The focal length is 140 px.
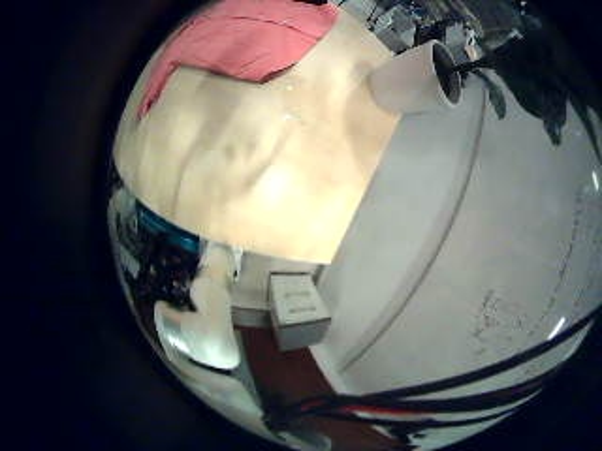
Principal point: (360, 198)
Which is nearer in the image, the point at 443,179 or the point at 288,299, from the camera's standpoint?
the point at 443,179

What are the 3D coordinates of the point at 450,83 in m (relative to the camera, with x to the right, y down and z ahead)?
(0.258, -0.332, 0.287)

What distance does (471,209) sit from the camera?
1.874ft

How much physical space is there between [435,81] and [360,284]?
3.609ft

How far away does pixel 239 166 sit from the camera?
9.61 inches

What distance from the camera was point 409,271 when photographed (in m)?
0.702

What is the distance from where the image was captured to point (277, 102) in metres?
0.248

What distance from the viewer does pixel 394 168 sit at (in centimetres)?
99.1

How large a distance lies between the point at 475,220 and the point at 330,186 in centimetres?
65.5

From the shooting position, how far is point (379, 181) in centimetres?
105.6

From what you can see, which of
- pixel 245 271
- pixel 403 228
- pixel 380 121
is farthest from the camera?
pixel 245 271

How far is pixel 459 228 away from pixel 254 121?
2.784 feet

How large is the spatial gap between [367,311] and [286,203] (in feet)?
2.939

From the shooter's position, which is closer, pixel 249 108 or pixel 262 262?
pixel 249 108

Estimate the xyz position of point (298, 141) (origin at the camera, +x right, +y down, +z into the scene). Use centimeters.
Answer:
(-14.9, -13.5, 30.4)

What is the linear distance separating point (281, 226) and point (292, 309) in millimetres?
908

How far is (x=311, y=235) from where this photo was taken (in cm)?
39.3

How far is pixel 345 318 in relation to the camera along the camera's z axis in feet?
2.889

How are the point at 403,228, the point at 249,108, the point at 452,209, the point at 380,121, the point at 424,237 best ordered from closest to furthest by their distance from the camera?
1. the point at 249,108
2. the point at 380,121
3. the point at 452,209
4. the point at 424,237
5. the point at 403,228

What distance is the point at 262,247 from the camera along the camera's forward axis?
0.317 metres

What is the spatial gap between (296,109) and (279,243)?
0.344m

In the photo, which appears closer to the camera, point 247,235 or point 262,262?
point 247,235

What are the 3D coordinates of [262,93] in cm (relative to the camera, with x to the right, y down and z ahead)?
(-21.7, -23.2, 22.1)
